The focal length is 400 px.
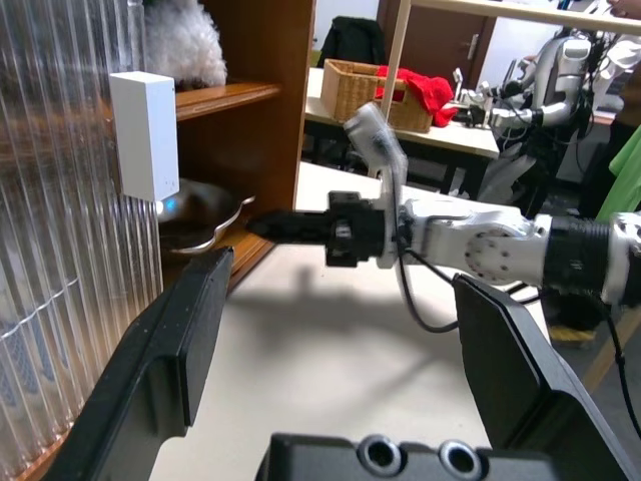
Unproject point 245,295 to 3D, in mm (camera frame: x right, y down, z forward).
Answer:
(-72, 51, 384)

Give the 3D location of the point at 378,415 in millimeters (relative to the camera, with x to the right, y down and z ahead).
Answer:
(42, 125, 284)

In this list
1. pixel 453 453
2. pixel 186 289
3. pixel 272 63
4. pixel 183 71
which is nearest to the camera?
pixel 453 453

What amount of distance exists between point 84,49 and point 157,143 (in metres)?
0.05

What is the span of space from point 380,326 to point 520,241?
0.14 metres

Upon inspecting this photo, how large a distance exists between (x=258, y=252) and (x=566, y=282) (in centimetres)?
28.0

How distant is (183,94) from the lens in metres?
0.28

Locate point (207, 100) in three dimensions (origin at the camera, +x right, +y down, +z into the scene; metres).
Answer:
(-0.079, -0.100, 0.278)

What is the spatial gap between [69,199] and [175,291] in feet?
0.41

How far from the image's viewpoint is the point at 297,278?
0.42 meters

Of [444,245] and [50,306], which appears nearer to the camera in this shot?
[50,306]

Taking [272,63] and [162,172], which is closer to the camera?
[162,172]

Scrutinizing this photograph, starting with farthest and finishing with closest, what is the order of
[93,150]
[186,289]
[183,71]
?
[183,71] → [93,150] → [186,289]

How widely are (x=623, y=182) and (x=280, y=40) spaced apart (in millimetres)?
1039

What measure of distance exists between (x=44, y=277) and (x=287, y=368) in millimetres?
191

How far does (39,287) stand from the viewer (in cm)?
17.0

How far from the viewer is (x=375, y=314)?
0.38 m

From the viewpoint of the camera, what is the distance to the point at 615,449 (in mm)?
61

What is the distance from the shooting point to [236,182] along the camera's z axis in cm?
46.8

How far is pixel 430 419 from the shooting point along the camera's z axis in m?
0.28

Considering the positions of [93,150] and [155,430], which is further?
[93,150]

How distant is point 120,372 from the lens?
0.07 m

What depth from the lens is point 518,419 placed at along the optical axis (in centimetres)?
7.6
